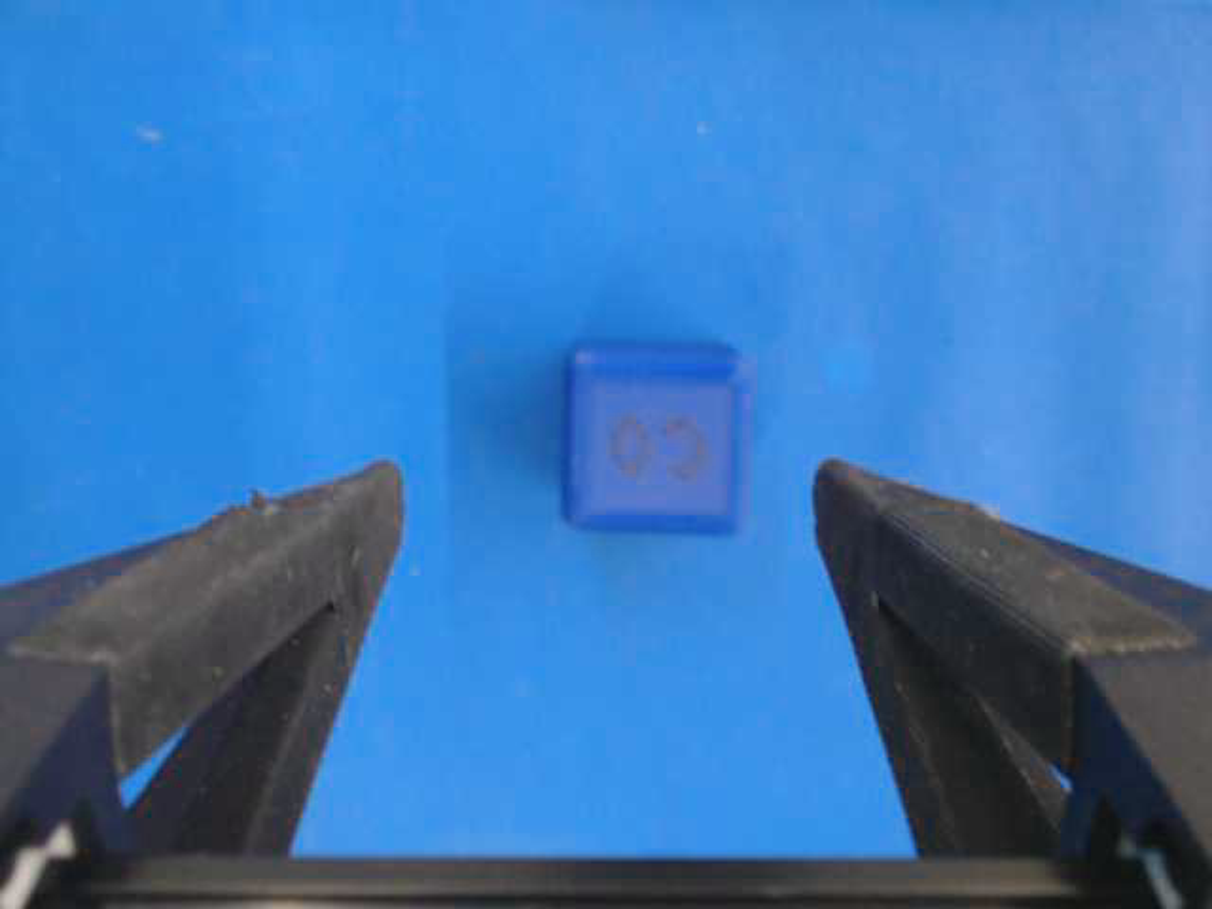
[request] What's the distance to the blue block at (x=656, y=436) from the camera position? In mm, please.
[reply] 267 millimetres
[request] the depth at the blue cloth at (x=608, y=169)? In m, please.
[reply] 0.301 metres
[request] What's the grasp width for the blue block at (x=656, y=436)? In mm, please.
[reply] 40 millimetres
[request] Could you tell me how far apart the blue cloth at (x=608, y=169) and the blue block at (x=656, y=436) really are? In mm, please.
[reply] 76 millimetres
